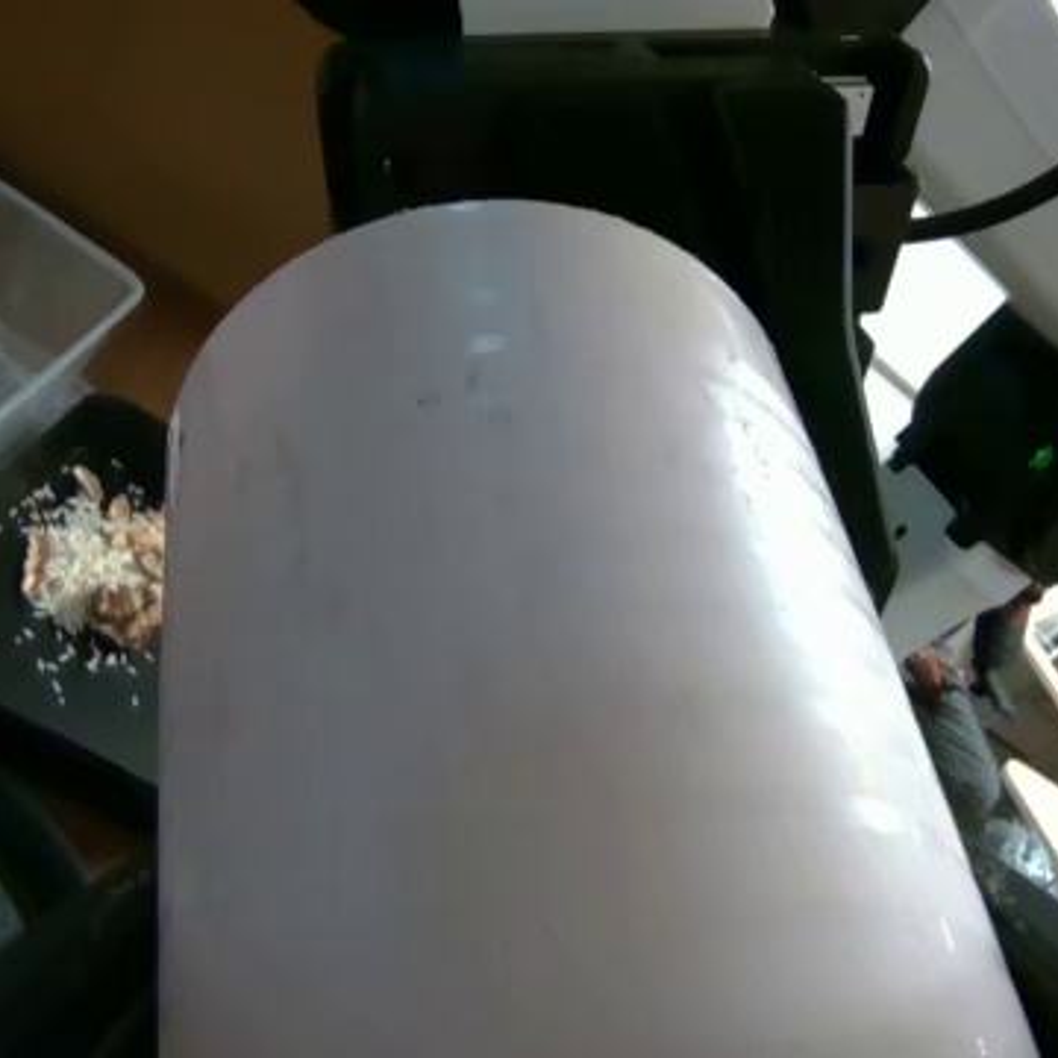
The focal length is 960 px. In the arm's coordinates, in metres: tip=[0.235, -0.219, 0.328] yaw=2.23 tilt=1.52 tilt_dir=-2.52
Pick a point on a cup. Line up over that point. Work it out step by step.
Cup: at (559, 648)
Going straight down, the gripper lands at: (551, 869)
Error right in the picture ≈ -0.021 m
Error up in the picture ≈ -0.013 m (as if seen from straight overhead; perspective puts the point's pixel above the landing spot)
Picture right, in the arm's axes = (cos(yaw), sin(yaw)) = (cos(2.23), sin(2.23)) = (-0.612, 0.790)
Picture up, in the arm's axes = (-sin(yaw), cos(yaw)) = (-0.790, -0.612)
Move = error right × picture right + error up × picture up = -0.021 × (-0.612, 0.790) + (-0.013) × (-0.790, -0.612) = (0.023, -0.009) m
Target = tip + move = (0.235, -0.219) + (0.023, -0.009) = (0.258, -0.228) m
Length of the move = √(0.023² + (-0.009)²) = 0.025 m
Lined up already (within 0.02 m)? 0.025 ≥ 0.02, so no
